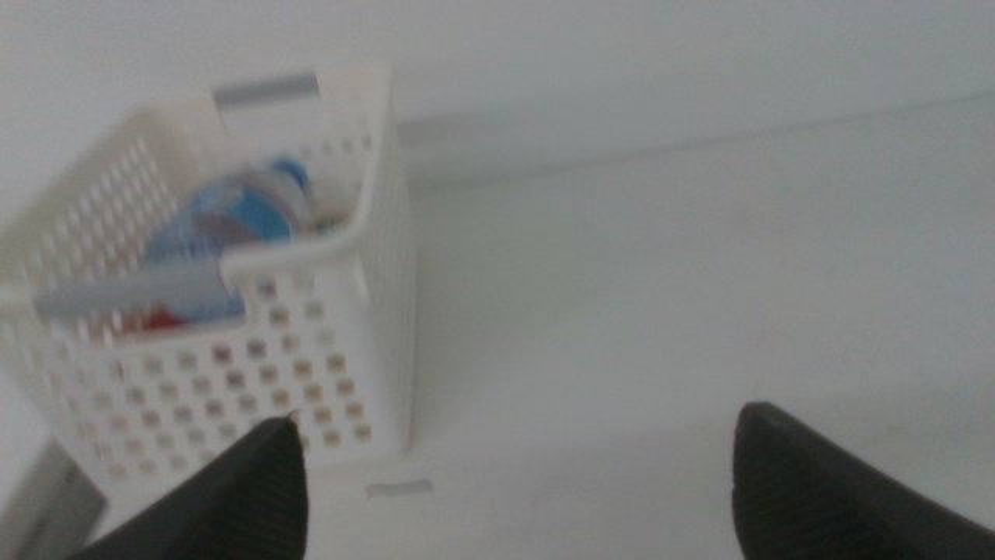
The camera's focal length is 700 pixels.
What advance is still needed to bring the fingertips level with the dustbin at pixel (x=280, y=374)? approximately 16.4cm
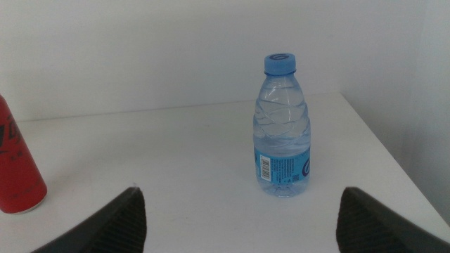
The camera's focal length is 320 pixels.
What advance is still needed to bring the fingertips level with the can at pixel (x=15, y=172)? approximately 24.0cm
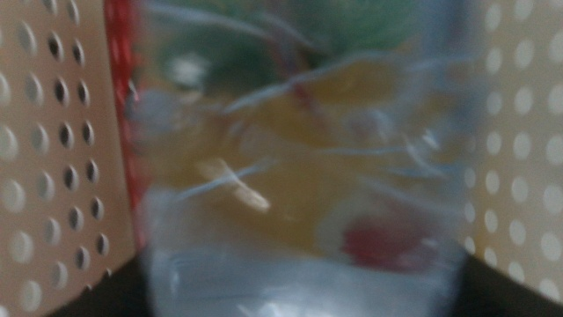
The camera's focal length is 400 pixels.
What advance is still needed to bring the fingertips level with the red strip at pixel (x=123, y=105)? approximately 8.3cm
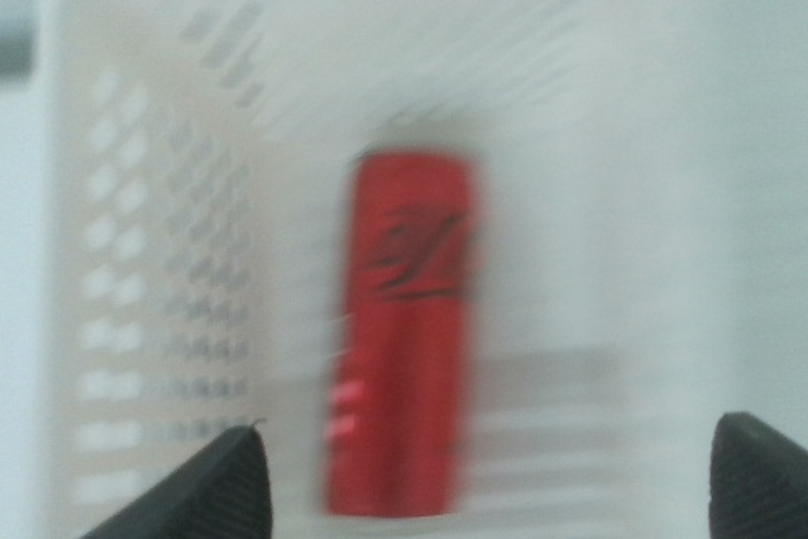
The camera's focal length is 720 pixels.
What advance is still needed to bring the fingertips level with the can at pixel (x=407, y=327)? approximately 12.4cm
